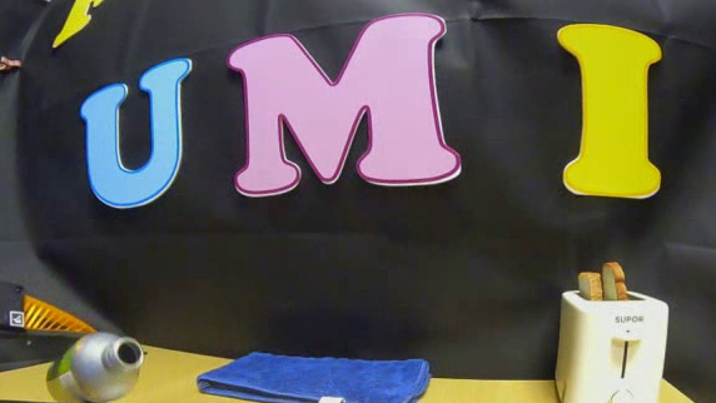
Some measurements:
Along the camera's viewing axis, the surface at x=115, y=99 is 81 cm out.
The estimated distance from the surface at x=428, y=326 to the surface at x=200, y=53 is 74 cm.
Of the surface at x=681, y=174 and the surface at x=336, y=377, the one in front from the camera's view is the surface at x=681, y=174.
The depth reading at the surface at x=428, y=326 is 62 cm.
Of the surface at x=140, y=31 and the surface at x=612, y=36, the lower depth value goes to the surface at x=612, y=36.
